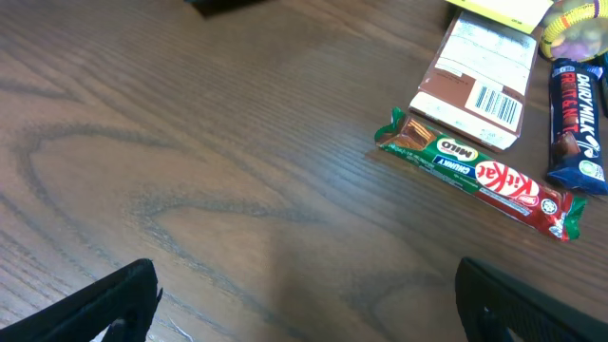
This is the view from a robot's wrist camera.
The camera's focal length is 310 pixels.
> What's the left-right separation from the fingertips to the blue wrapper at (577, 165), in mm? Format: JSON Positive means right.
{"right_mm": 189}
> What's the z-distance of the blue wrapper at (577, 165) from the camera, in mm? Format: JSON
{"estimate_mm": 210}
